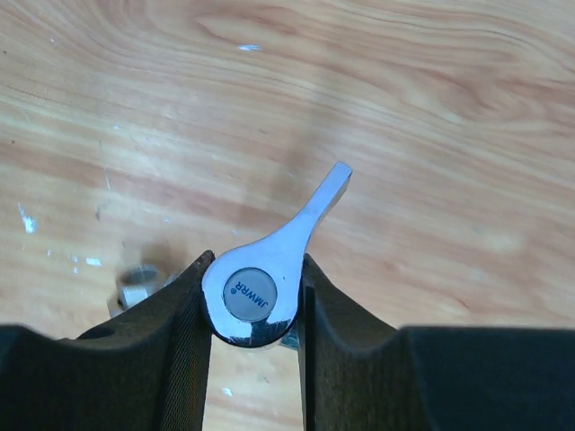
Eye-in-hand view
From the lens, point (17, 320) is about 23.9cm away.
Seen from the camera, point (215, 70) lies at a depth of 18.9cm.
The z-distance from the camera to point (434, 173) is 21.0cm.
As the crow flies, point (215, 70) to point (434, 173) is 12.7cm.
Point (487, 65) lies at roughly 19.1cm from the camera.
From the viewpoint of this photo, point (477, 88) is 19.5cm away.
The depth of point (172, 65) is 18.7cm.
